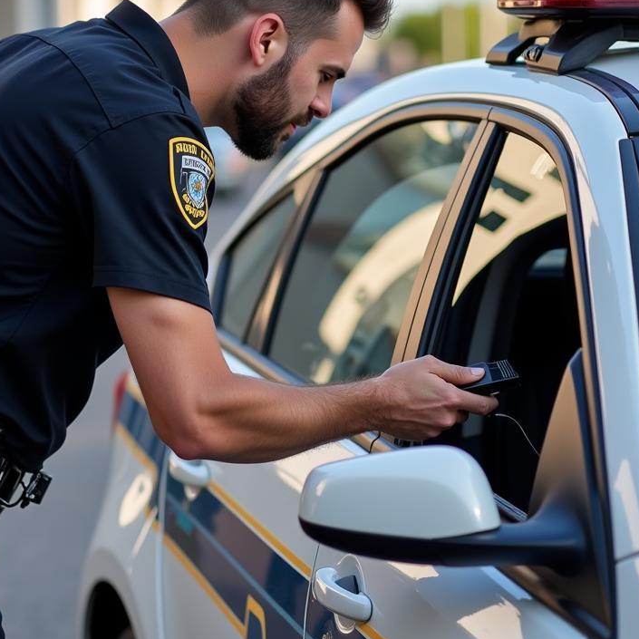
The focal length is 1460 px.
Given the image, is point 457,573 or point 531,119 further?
point 531,119

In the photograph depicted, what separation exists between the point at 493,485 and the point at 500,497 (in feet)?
0.73

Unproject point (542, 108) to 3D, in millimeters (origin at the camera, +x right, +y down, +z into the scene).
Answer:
(302, -286, 1976)

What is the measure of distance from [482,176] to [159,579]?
39.3 inches

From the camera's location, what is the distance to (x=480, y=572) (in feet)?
5.51

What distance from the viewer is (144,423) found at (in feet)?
9.69

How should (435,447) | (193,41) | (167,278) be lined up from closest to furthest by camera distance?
(435,447) < (167,278) < (193,41)

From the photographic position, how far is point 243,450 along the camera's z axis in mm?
1977

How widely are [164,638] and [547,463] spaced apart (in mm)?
1131

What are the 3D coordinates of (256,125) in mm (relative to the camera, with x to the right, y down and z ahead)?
(-99, -307, 2312)

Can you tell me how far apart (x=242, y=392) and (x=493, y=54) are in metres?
0.78

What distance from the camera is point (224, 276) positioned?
3.30m

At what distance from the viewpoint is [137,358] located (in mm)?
1923

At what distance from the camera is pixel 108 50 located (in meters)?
2.09

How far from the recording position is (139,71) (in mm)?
2054

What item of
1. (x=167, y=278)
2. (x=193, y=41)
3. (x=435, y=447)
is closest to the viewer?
(x=435, y=447)

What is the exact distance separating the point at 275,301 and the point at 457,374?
3.23 feet

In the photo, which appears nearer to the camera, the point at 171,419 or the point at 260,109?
the point at 171,419

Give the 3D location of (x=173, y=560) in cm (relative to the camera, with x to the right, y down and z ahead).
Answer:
(-26, 43, 260)

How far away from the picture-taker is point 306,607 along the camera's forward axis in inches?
78.7

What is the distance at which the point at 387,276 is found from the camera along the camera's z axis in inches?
130

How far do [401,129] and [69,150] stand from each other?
33.4 inches

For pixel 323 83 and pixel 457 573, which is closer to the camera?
pixel 457 573
